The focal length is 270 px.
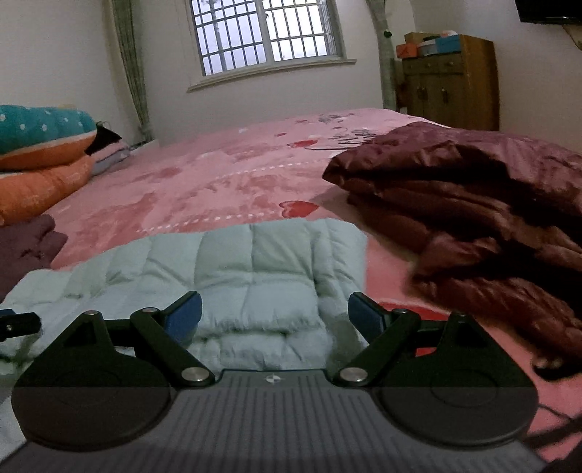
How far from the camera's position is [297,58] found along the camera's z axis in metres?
2.070

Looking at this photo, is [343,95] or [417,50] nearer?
[417,50]

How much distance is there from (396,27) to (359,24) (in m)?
0.346

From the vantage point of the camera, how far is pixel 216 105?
2163 millimetres

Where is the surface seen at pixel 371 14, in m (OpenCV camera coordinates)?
(0.727, -2.077, 1.753)

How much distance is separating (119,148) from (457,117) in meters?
2.243

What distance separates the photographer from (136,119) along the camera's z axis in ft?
6.660

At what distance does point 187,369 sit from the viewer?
0.199ft

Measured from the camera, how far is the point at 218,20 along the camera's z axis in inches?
71.95

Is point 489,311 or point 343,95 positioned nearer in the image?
point 489,311

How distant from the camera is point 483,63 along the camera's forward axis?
1082mm

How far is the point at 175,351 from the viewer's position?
0.224 ft

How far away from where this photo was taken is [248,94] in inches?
84.06

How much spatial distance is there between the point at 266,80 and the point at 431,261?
240.1 centimetres

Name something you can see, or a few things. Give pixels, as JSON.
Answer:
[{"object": "crumpled maroon jacket", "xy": [473, 204]}]

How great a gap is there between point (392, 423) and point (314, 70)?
2.555 meters

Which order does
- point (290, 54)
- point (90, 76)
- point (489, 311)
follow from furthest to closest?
point (290, 54) > point (90, 76) > point (489, 311)

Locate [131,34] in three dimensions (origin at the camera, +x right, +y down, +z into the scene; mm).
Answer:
(-1468, -1912, 1612)
